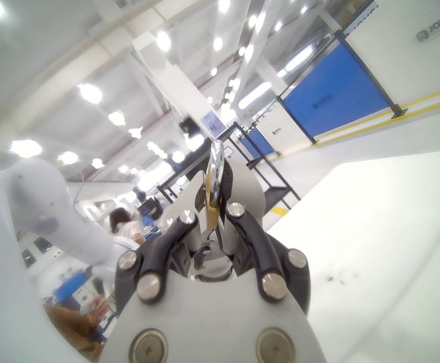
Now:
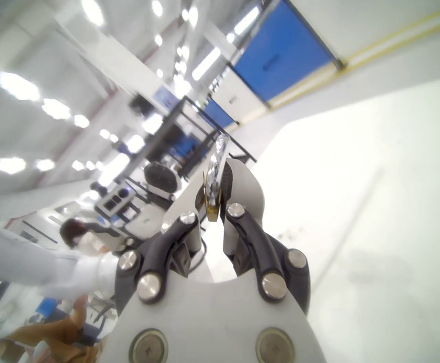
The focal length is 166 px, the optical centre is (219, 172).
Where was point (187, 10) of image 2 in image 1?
[245, 47]
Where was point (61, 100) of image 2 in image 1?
[124, 111]
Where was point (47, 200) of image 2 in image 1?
[90, 194]
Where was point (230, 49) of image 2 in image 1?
[280, 84]
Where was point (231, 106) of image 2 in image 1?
[274, 137]
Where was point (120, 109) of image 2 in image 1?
[170, 127]
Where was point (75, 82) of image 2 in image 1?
[139, 98]
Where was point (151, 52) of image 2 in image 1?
[206, 81]
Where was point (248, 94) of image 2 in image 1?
[292, 128]
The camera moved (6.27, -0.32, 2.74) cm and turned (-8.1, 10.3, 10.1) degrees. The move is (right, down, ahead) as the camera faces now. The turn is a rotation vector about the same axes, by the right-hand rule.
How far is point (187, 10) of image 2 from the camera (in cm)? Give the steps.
Same point in image 1: (245, 47)
Lens distortion: too large to triangulate
Depth ≈ 436.1 cm
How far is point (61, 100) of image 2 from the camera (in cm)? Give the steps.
Same point in image 1: (124, 111)
Lens distortion: too large to triangulate
Depth ≈ 370.9 cm
